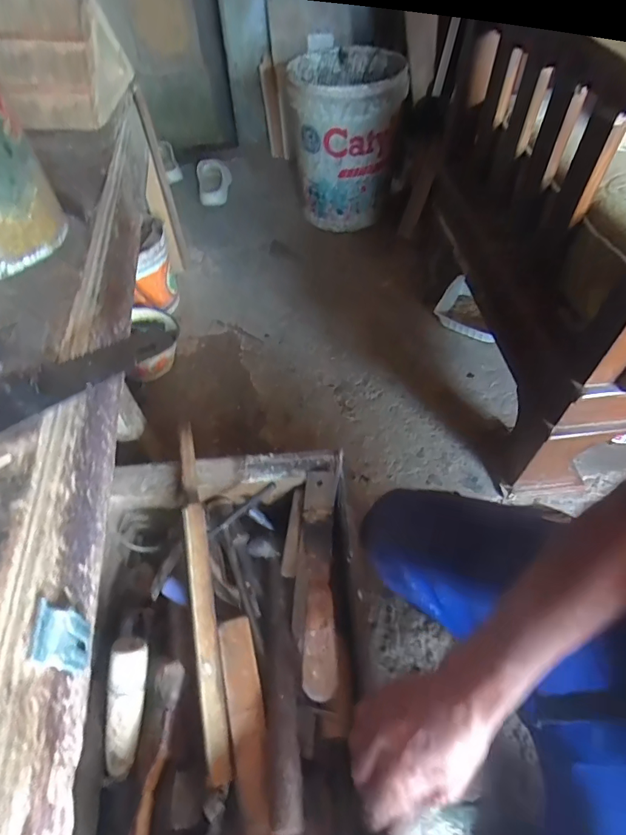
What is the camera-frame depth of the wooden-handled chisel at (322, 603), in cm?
51.3
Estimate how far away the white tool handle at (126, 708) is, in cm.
44.9
